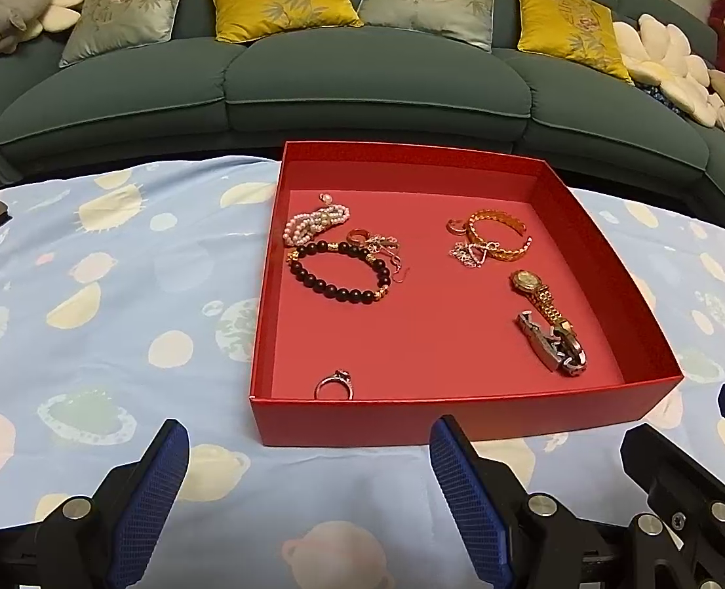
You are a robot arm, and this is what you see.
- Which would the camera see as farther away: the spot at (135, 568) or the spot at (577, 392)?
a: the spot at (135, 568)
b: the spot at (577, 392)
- b
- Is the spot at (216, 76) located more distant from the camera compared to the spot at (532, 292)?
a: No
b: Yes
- b
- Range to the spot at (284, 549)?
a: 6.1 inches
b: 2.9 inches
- a
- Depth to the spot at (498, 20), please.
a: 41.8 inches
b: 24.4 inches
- a
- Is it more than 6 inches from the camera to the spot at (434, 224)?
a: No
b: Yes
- b
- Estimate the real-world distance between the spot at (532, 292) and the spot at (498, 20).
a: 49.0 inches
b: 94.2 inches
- a
